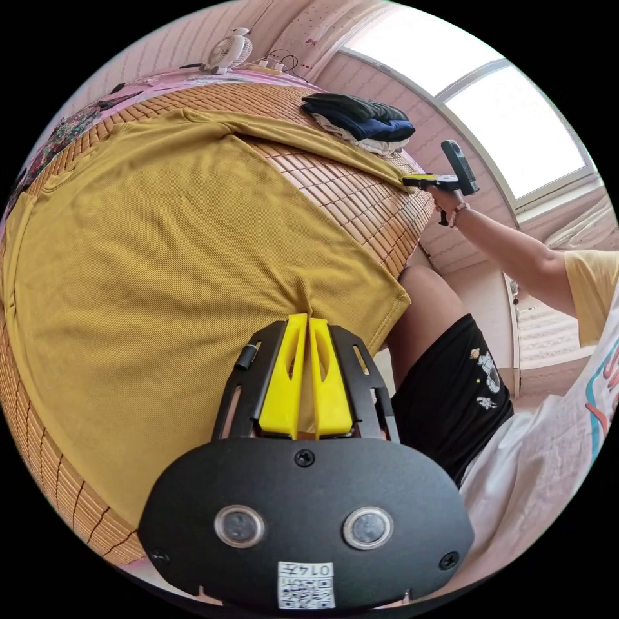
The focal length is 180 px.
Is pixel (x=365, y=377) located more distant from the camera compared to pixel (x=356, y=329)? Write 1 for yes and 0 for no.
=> 0
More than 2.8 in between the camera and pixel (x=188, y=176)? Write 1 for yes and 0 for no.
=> 1
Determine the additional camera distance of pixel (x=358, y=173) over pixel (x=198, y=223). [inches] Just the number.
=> 6.5
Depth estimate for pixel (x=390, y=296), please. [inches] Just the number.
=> 9.4
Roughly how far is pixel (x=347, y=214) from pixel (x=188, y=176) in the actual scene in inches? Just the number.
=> 9.1
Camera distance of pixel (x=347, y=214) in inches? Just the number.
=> 10.1
